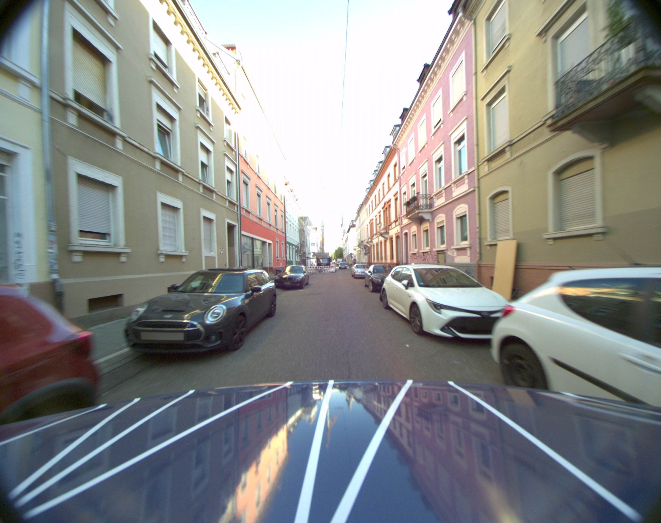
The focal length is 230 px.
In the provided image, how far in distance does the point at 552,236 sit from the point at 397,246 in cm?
1601

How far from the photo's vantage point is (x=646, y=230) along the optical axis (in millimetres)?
4453

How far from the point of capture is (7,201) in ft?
14.2

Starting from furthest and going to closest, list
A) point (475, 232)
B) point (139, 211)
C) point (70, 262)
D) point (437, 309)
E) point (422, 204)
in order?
point (422, 204) → point (475, 232) → point (139, 211) → point (70, 262) → point (437, 309)

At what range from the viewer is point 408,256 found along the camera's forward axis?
1997cm

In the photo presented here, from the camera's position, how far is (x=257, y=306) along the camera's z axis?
5.37 m

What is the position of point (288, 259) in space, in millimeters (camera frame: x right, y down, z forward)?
(-5501, -559, 29402)

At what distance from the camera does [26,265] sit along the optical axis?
4.47 metres

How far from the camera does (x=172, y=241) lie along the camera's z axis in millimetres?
8750

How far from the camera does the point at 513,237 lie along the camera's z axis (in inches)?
305

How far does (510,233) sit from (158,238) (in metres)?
12.1

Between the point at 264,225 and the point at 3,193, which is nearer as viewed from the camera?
the point at 3,193

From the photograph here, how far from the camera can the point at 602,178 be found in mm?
5134

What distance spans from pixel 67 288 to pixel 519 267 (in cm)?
1217

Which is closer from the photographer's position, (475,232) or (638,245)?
(638,245)

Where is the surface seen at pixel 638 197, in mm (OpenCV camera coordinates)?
(5993, -1308, 4540)

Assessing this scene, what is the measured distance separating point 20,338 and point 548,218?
9684mm

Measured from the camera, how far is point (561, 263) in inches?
242

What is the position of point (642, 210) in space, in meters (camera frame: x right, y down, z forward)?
(6.01, -1.03, 4.49)

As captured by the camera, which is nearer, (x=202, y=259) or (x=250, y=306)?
(x=250, y=306)

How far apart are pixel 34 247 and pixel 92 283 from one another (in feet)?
4.32

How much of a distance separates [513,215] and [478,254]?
2.30 meters

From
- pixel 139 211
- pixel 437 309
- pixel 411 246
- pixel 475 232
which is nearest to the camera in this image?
pixel 437 309
